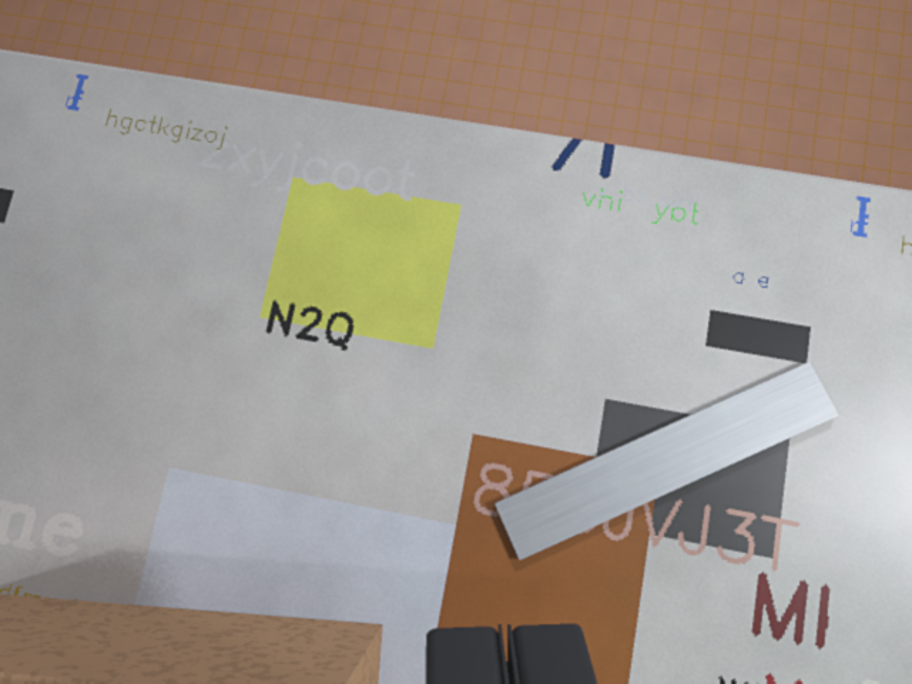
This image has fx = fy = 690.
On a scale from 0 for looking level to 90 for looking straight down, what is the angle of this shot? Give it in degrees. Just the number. 80
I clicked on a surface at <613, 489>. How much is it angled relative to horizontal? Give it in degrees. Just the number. 0
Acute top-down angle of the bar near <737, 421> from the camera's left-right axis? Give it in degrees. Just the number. 24
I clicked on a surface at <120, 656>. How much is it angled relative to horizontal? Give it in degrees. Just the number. 90
